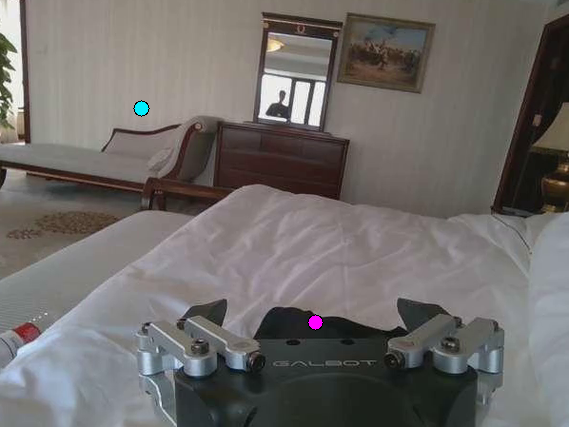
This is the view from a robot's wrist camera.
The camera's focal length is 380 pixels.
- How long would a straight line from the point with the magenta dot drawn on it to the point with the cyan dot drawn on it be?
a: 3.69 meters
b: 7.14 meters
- a: 3.69 meters
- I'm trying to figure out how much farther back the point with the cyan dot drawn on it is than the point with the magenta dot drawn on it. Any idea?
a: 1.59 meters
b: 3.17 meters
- b: 3.17 meters
